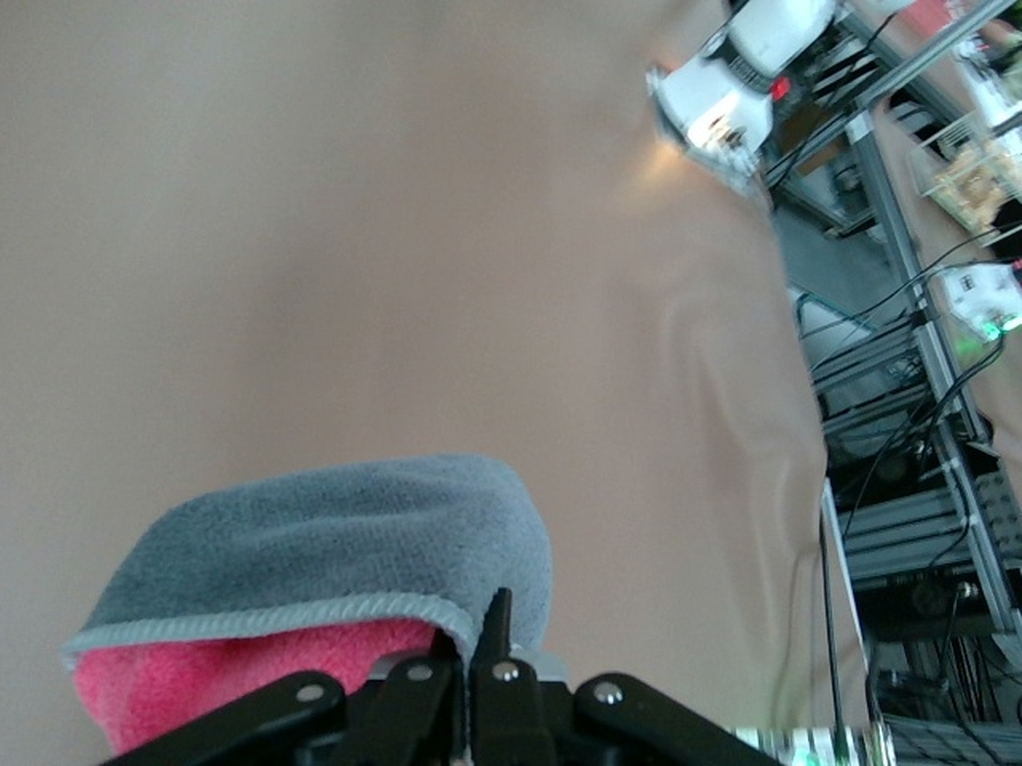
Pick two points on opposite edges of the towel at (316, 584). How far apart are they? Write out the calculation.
True size ~ 12.6 cm
Edge pixels: (62, 648), (543, 528)
Size in the image = sqrt((543 - 62)**2 + (648 - 528)**2) = 496 px
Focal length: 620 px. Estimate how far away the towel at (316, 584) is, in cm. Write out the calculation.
Depth = focal length * true size / size in the image = 620 * 12.6 / 496 = 15.8 cm
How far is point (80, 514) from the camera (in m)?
0.387
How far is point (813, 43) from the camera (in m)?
0.976
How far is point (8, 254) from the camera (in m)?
0.425
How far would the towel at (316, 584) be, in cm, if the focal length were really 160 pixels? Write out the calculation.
Depth = focal length * true size / size in the image = 160 * 12.6 / 496 = 4.1 cm
